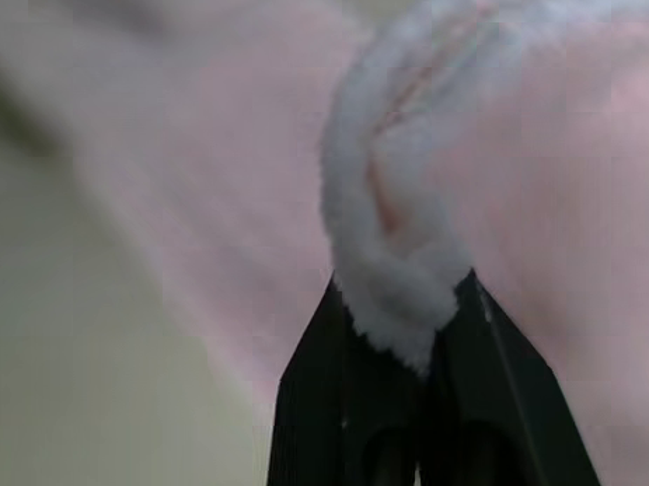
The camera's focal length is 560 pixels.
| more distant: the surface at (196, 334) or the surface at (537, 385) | the surface at (196, 334) |
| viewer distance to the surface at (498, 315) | 7 cm |
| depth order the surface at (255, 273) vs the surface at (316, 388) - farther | the surface at (255, 273) |
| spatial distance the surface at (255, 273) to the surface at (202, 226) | 2 cm |
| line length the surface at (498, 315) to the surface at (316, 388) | 2 cm |
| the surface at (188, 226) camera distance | 17 cm |
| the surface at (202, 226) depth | 17 cm |
